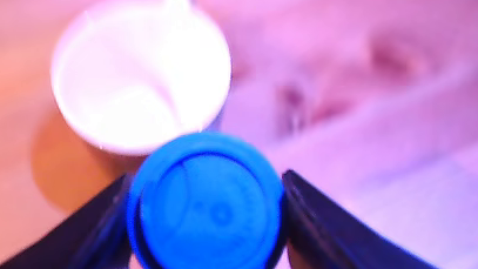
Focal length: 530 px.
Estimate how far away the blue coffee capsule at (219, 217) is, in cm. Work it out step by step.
Actual size ≈ 3.3 cm
Opposite edges: (127, 217), (282, 217)
Size in the image = 282 - 127 = 155 px
Depth = focal length × actual size / size in the image = 530 × 3.3 / 155 = 11.3 cm
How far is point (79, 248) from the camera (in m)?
0.09
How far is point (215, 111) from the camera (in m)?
0.23
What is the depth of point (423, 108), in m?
0.31
